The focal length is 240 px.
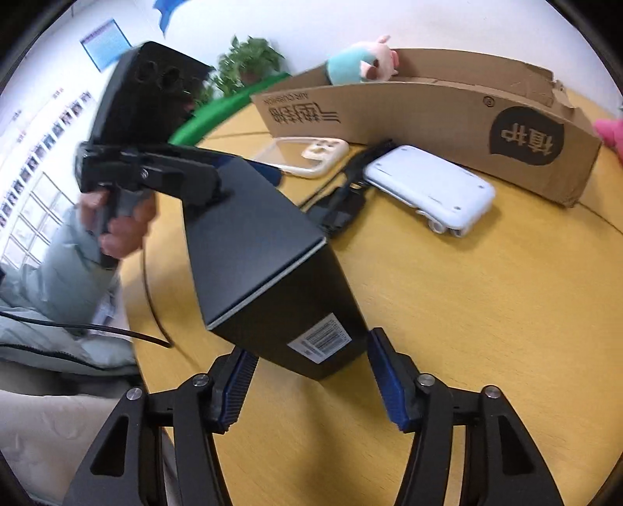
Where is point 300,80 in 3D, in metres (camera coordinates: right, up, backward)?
(-0.022, 0.356, -0.345)

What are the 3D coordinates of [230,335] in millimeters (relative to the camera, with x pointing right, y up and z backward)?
(-26, -21, -72)

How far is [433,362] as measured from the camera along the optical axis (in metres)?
0.125

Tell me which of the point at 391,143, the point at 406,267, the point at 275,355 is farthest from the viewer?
the point at 391,143

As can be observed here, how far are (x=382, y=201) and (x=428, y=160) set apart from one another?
0.061m

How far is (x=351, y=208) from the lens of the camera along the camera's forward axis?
0.688ft

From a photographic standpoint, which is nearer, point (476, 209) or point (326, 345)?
point (326, 345)

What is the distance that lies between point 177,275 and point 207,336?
0.115 metres

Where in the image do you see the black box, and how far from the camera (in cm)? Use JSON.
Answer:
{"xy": [269, 253], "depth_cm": 7.2}

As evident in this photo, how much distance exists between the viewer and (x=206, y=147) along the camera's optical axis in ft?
1.832

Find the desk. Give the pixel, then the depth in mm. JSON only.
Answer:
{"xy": [487, 311], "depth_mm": 126}

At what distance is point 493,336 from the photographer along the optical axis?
11.6 centimetres

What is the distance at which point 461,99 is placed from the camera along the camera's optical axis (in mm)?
141

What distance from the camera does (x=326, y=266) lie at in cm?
7.3

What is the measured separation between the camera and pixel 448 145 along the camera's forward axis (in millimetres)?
197

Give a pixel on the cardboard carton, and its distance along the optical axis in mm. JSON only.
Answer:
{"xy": [448, 113], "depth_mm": 164}

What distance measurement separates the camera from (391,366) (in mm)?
86

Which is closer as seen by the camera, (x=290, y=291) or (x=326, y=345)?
(x=290, y=291)

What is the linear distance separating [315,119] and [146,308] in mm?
352

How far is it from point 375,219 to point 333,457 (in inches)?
7.32
